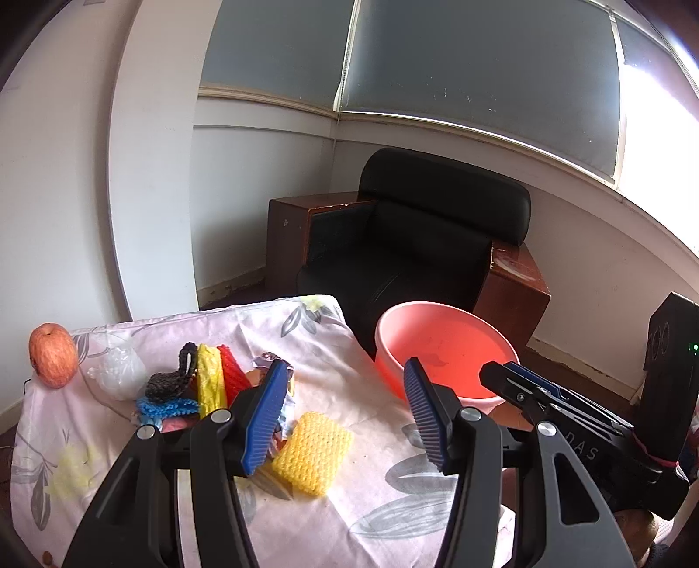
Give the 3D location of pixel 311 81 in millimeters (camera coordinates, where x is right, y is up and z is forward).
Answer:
(-191, 1135, 1078)

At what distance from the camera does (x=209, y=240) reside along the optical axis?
109.2cm

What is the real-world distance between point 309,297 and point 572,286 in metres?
1.320

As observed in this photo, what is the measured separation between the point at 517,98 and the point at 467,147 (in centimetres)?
40.1

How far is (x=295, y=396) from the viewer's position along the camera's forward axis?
289mm

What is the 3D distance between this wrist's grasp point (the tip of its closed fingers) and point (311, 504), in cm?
15.7

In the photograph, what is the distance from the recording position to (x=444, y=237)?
104.0 cm

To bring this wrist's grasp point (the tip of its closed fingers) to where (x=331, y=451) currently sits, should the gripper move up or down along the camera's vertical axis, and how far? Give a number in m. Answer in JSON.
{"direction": "down", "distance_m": 0.108}

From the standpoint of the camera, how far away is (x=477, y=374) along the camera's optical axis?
0.423 meters

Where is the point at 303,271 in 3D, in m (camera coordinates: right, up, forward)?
(-0.144, 0.081, 0.881)

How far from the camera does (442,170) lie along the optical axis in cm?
106.2

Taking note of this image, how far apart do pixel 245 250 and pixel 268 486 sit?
4.170 feet

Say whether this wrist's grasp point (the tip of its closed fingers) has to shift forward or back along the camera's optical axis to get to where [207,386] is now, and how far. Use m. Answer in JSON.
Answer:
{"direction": "forward", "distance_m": 0.077}

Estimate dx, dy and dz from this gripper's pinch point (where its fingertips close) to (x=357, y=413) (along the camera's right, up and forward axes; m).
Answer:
(0.011, -0.095, 0.149)

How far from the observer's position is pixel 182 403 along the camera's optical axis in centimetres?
18.7

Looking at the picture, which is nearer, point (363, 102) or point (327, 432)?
point (327, 432)

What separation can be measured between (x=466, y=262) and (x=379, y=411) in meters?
0.885

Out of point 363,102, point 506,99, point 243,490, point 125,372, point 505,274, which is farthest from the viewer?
point 363,102

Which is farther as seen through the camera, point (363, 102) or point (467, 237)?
point (363, 102)

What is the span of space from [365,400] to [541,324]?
1.352m

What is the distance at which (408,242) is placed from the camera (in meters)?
1.107

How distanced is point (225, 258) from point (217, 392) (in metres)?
1.149

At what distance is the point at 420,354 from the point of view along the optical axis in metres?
0.487

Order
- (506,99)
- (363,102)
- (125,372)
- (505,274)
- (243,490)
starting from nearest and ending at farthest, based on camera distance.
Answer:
(243,490), (125,372), (505,274), (506,99), (363,102)

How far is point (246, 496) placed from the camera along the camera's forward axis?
0.175m

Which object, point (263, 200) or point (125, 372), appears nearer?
point (125, 372)

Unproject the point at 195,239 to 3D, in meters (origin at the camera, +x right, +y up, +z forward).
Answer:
(-0.668, 0.251, 1.028)
